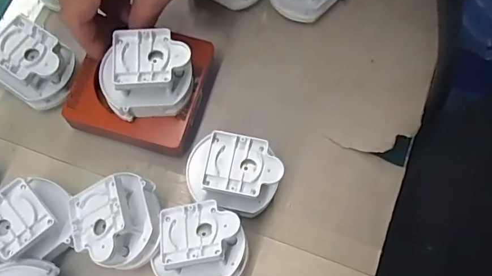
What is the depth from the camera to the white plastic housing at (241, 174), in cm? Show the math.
Opposite edges: (188, 157), (278, 186)
Physical size across the line of sight ≈ 7.3 cm
Apparent size = √((278 − 188)² + (186 − 157)²) = 95 px
Focal length ≈ 430 px
Distance from the camera = focal length × physical size ÷ apparent size = 430 × 7.3 ÷ 95 = 33.0 cm
